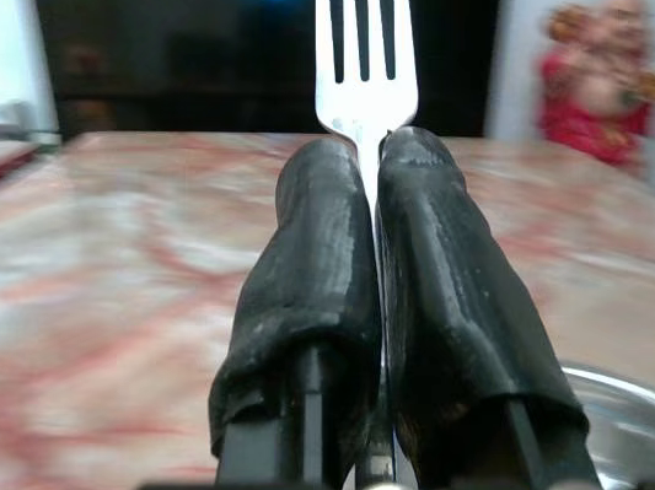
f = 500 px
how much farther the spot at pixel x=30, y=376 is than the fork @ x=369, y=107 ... 7 inches
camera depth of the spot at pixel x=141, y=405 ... 10 inches
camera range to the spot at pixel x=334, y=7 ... 5 inches
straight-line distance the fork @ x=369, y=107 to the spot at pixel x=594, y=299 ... 13 inches
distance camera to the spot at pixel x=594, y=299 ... 15 inches
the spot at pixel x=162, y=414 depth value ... 10 inches
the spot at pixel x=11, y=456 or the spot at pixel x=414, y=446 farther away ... the spot at pixel x=11, y=456
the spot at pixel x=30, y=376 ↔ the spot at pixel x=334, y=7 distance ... 11 inches
